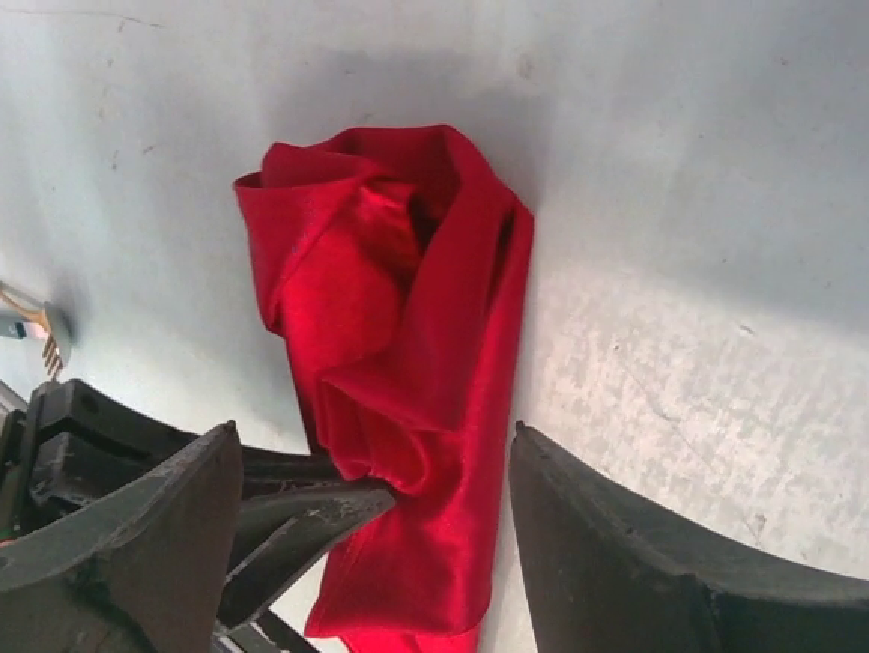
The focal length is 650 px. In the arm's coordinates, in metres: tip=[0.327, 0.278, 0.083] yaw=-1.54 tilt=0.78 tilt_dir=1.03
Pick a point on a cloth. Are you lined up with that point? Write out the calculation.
Cloth: at (391, 232)
Spot straight below the gripper: (433, 394)
Offset right in the picture ≈ -0.031 m
Offset up in the picture ≈ 0.031 m
Picture right, in the arm's axes = (cos(yaw), sin(yaw)) = (cos(-1.54), sin(-1.54)) = (0.031, -1.000)
Picture up, in the arm's axes = (-sin(yaw), cos(yaw)) = (1.000, 0.031)
Move = offset right · picture right + offset up · picture up = -0.031 · (0.031, -1.000) + 0.031 · (1.000, 0.031) = (0.030, 0.032) m
Target = tip + move = (0.327, 0.278) + (0.030, 0.032) = (0.357, 0.310) m
Distance to move = √(0.030² + 0.032²) = 0.044 m
Lined up (within 0.02 m)? 0.044 ≥ 0.02, so no
